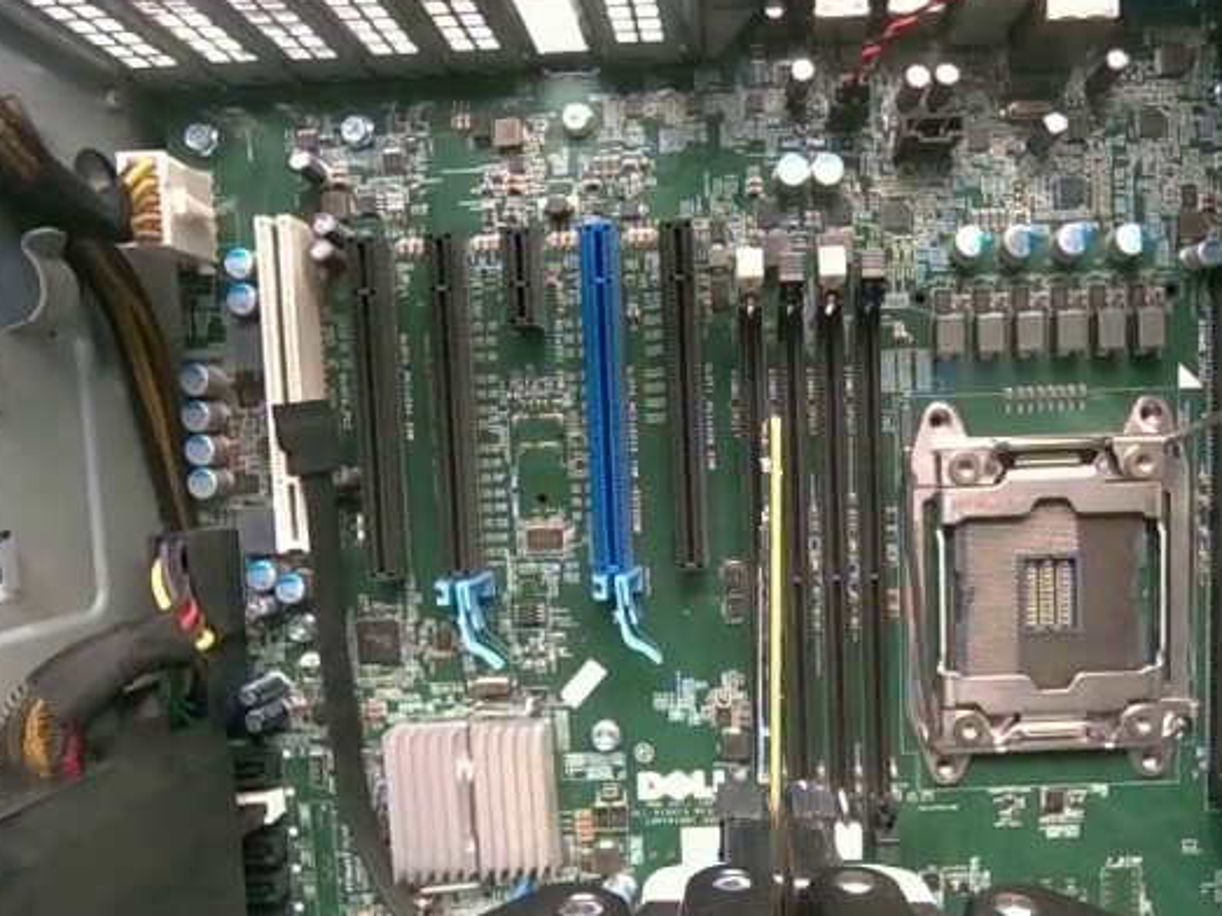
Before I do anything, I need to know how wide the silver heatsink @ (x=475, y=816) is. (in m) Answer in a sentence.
For the silver heatsink @ (x=475, y=816), the width is 0.044m.

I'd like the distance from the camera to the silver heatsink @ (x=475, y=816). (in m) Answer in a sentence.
From the lens, the silver heatsink @ (x=475, y=816) is about 0.249m away.

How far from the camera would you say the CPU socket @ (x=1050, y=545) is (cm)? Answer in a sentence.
In camera coordinates, the CPU socket @ (x=1050, y=545) has a depth of 24.3cm.

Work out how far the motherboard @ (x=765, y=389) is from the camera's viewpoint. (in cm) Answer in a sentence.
The distance from the camera to the motherboard @ (x=765, y=389) is 24.3cm.

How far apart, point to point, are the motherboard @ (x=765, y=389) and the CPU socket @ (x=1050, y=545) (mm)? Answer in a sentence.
The distance from the motherboard @ (x=765, y=389) to the CPU socket @ (x=1050, y=545) is 86mm.

